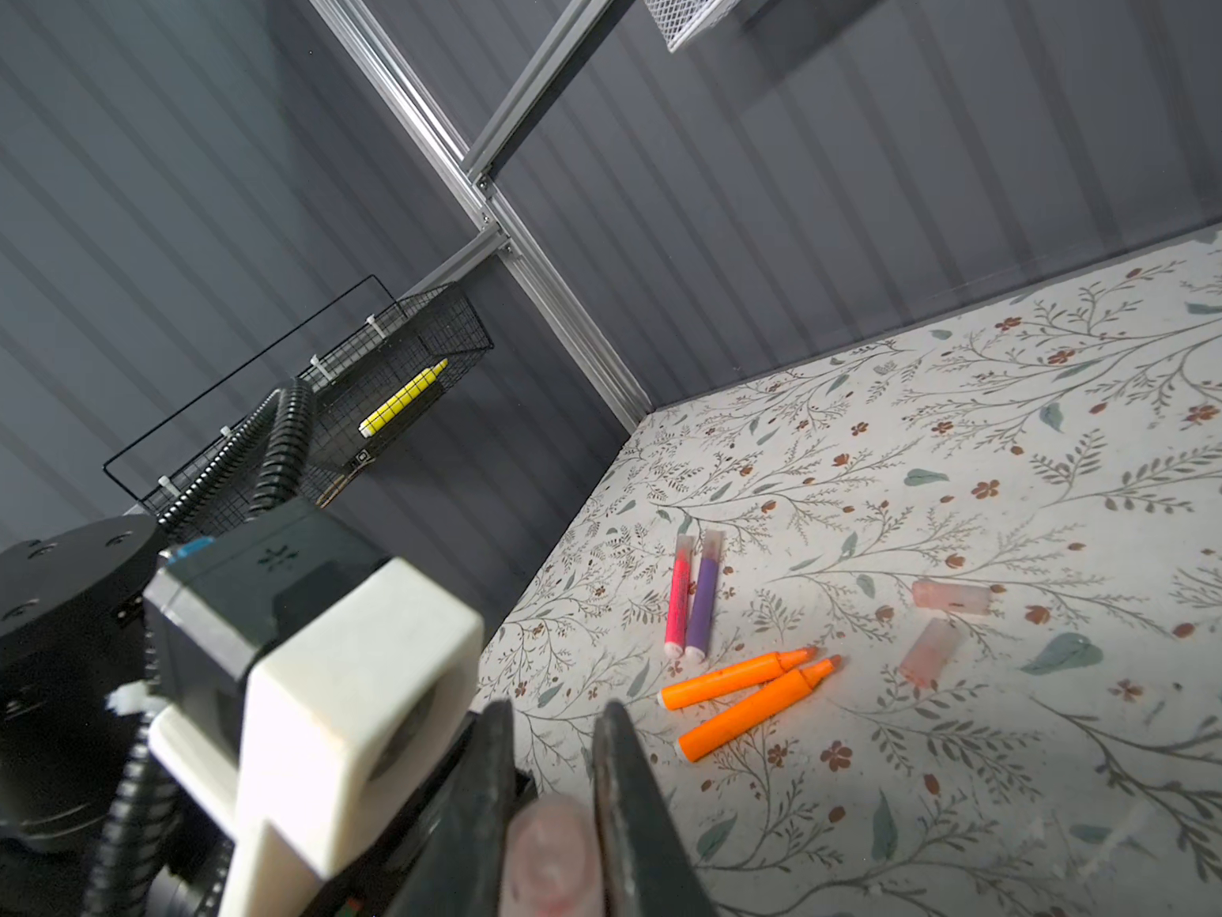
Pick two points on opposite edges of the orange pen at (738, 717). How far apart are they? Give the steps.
Physical span ≈ 12.0 cm
Edge pixels: (679, 753), (840, 658)
Apparent span = √((840 - 679)² + (753 - 658)²) = 187 px
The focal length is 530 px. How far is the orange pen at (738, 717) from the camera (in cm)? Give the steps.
Distance = focal length × physical span / apparent span = 530 × 12.0 / 187 = 34.0 cm
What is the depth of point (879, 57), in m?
0.477
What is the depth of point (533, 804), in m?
0.070
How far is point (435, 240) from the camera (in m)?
0.798
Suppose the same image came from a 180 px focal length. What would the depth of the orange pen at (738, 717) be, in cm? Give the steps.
Distance = focal length × physical span / apparent span = 180 × 12.0 / 187 = 11.6 cm
